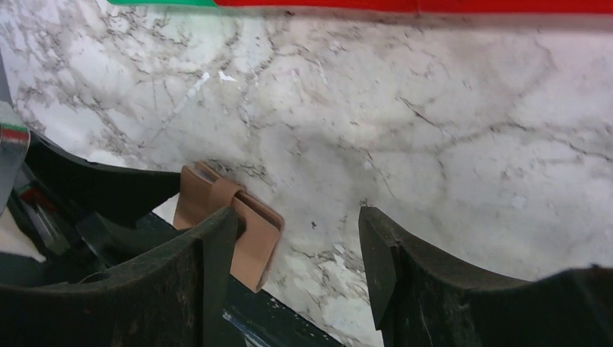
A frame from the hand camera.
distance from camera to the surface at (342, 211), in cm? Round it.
22 cm
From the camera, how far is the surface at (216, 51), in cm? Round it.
25 cm
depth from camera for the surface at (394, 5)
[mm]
138 mm
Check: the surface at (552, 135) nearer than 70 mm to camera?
nope
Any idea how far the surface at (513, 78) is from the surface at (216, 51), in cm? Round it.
20 cm
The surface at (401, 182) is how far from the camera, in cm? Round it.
19 cm
